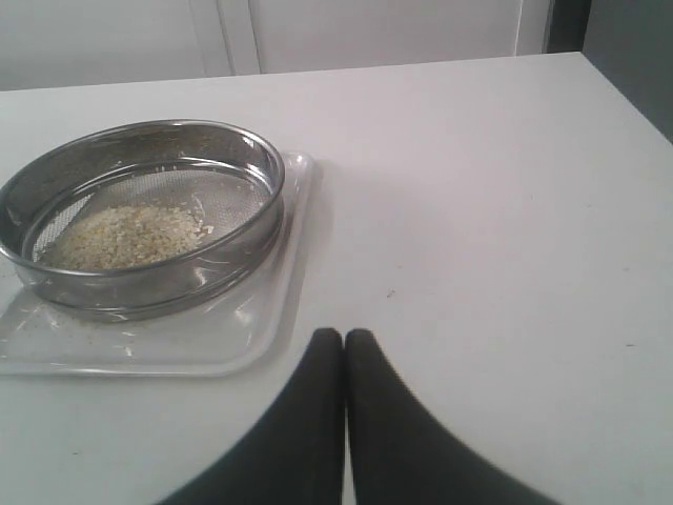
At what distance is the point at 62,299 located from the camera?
1.094 ft

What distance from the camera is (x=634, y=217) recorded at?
1.295 feet

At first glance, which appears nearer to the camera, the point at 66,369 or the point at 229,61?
the point at 66,369

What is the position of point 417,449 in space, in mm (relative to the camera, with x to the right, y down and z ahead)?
(11, 29, 70)

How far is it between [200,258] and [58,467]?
0.437ft

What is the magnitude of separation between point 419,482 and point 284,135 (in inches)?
19.50

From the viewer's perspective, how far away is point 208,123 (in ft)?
1.489

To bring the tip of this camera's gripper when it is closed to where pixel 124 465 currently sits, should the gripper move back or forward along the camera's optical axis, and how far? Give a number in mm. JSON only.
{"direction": "forward", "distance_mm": 144}

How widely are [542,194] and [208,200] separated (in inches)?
10.87

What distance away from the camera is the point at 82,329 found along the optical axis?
33.7 cm

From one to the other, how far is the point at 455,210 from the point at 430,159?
0.083m

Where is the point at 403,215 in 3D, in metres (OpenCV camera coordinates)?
(0.054, -0.012, 0.415)

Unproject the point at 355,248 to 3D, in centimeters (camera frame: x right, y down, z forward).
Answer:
(1.5, 1.4, 38.6)

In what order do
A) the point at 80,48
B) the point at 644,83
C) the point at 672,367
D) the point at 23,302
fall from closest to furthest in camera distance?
the point at 672,367 → the point at 23,302 → the point at 644,83 → the point at 80,48

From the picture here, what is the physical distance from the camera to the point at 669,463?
9.74 inches

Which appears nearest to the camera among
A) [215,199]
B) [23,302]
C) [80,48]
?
[23,302]

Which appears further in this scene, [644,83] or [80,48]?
[80,48]

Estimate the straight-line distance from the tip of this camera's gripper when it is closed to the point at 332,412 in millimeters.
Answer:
36

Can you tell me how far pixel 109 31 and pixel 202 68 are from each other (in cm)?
15.2

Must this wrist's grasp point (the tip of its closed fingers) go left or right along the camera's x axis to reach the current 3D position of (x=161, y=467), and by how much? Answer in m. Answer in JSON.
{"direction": "left", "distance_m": 0.089}

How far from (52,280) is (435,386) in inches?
9.40

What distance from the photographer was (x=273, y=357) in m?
0.312

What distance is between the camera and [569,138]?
1.621 feet

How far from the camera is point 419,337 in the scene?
31.7 cm

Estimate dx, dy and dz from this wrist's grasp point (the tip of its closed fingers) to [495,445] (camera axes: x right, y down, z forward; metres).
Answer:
(0.078, 0.073, 0.139)

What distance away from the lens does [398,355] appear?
12.08 inches

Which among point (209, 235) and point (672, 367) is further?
point (209, 235)
